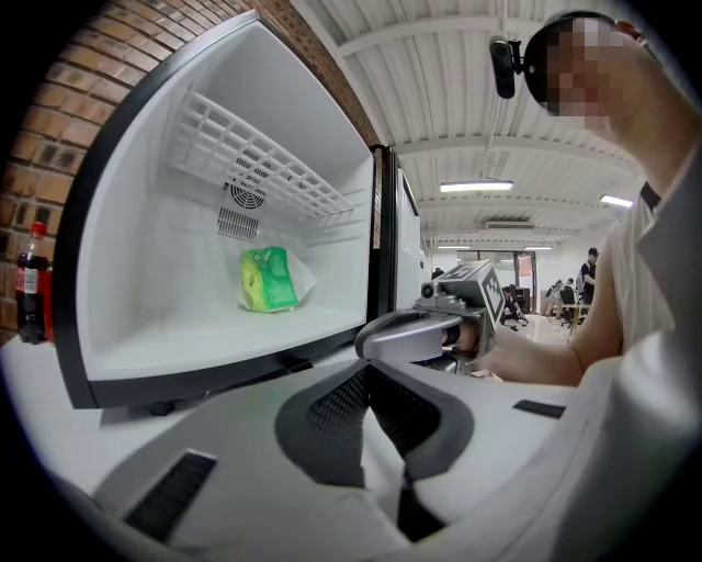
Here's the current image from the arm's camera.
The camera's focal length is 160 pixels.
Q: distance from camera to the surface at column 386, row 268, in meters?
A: Close to 0.336 meters.
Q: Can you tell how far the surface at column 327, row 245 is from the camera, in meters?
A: Depth: 0.390 meters.
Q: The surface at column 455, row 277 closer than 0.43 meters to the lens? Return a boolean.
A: True
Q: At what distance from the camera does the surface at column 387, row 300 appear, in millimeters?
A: Maybe 330 millimeters.
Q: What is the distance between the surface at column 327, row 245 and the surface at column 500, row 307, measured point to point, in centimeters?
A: I'd say 35.9 centimeters.
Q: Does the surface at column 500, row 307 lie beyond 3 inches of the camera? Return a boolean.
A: True
